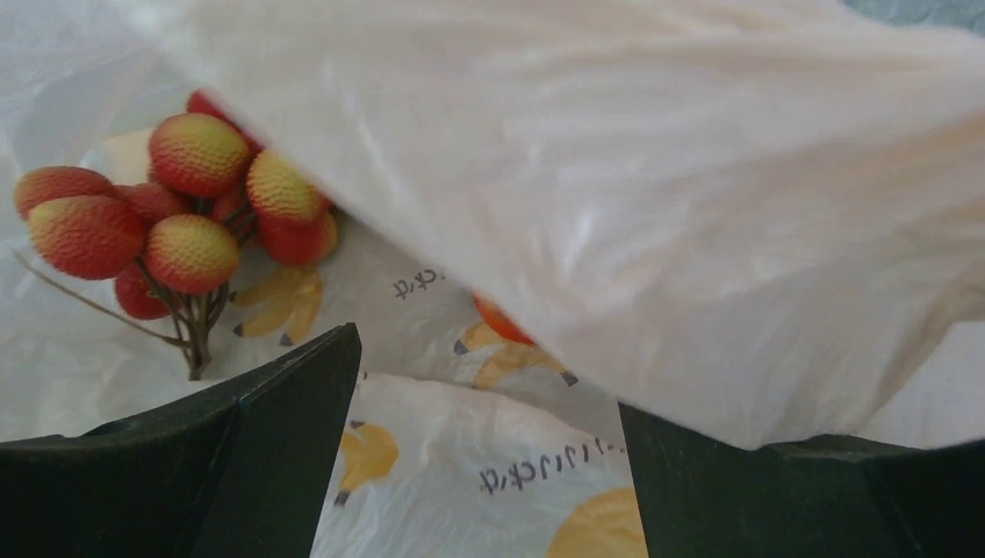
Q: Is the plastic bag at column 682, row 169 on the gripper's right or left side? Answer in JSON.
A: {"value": "right"}
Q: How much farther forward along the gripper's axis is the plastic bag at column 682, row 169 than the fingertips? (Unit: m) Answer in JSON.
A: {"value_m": 0.096}
